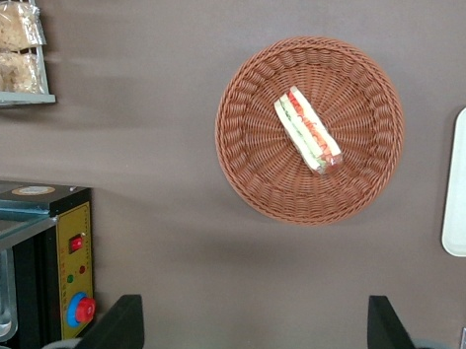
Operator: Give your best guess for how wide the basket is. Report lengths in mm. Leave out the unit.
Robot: 293
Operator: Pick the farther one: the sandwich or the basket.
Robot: basket
